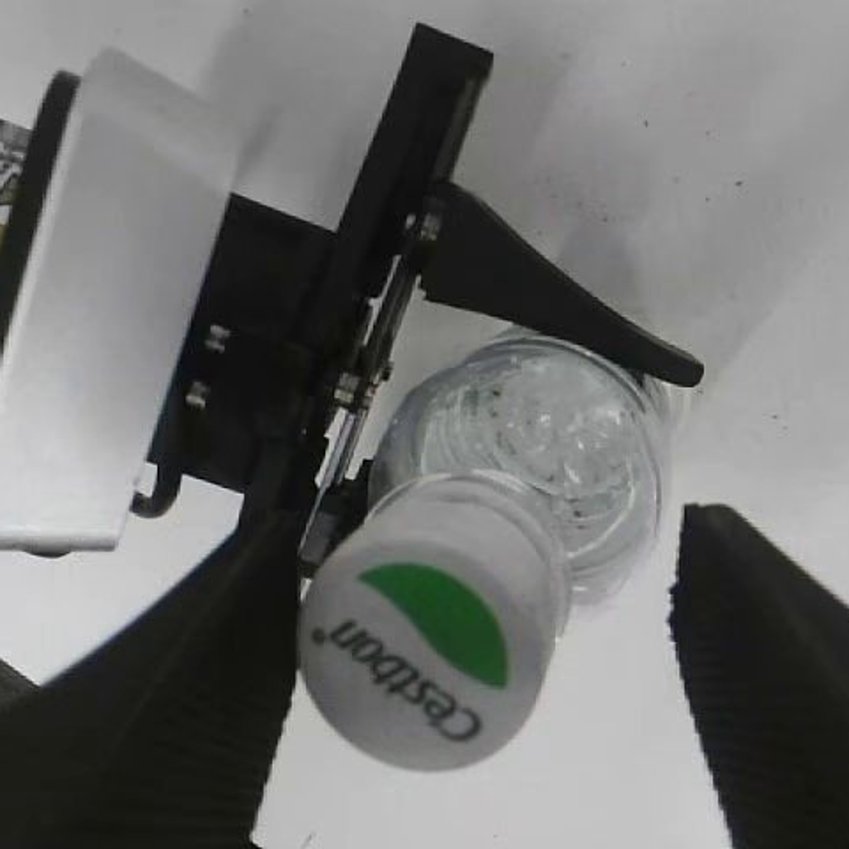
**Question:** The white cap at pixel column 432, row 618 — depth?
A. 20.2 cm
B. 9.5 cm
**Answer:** B

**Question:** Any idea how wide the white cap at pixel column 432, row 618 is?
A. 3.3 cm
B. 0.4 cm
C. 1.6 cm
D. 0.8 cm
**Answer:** A

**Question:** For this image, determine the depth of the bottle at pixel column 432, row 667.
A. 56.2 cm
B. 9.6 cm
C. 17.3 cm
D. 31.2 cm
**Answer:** B

